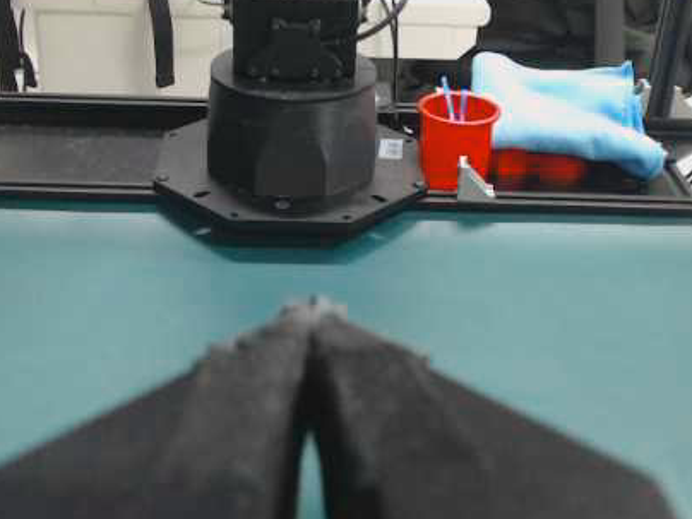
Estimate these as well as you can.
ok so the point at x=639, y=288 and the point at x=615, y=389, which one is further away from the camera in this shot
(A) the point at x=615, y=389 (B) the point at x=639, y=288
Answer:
B
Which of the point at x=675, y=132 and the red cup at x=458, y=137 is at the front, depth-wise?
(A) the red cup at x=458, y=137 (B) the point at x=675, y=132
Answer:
A
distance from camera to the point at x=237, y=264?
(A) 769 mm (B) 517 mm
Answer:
A
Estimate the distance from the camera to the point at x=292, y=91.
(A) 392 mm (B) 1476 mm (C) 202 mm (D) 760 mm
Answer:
D
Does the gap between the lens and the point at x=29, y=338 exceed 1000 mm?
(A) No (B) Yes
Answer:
A
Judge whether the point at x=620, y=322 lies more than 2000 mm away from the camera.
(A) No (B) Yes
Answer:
A
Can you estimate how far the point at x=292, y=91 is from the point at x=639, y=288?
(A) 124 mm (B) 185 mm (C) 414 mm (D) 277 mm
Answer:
D
